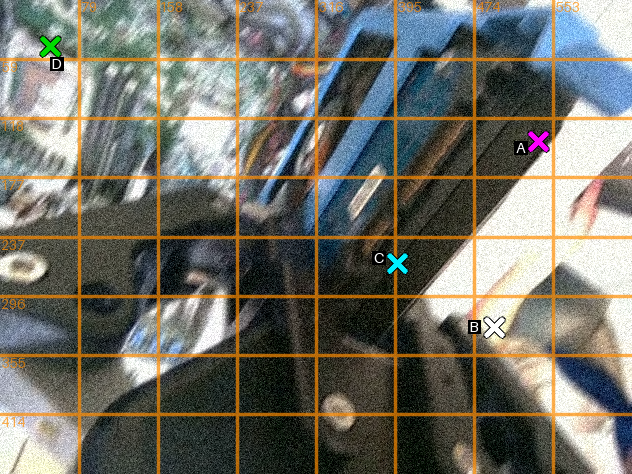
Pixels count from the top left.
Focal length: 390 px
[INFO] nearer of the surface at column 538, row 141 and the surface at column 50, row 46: the surface at column 538, row 141
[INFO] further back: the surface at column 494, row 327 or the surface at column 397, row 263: the surface at column 494, row 327
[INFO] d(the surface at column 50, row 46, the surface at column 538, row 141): 45.7 cm
